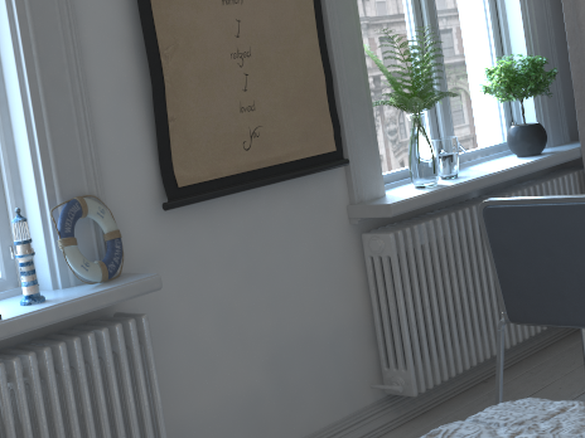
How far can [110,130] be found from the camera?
3.00 metres

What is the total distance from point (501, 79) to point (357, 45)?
33.7 inches

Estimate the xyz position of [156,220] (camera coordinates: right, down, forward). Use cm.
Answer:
(-38, 0, 311)

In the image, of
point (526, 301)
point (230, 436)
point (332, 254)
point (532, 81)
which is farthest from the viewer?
point (532, 81)

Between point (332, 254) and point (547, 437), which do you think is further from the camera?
point (332, 254)

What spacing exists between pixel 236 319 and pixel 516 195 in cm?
138

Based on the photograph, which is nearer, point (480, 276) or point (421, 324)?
point (421, 324)

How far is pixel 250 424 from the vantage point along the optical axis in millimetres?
3353

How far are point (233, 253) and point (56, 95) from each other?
2.51 feet

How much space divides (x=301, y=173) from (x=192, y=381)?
735 millimetres

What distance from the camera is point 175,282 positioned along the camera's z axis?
10.3 ft

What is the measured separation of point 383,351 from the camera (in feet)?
12.3

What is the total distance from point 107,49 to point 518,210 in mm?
1176

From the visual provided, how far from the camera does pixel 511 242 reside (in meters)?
3.00

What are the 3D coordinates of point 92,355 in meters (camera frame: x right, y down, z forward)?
(-0.49, 0.33, 2.77)

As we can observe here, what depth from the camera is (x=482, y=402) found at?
3.89 m

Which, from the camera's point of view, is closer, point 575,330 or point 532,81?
point 532,81

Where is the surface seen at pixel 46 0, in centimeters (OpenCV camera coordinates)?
(-63, -56, 283)

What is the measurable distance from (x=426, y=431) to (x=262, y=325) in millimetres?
697

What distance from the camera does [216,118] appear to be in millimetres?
3233

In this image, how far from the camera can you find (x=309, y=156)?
11.5 feet

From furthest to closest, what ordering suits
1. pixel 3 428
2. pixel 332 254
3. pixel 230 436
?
pixel 332 254
pixel 230 436
pixel 3 428

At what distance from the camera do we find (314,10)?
140 inches
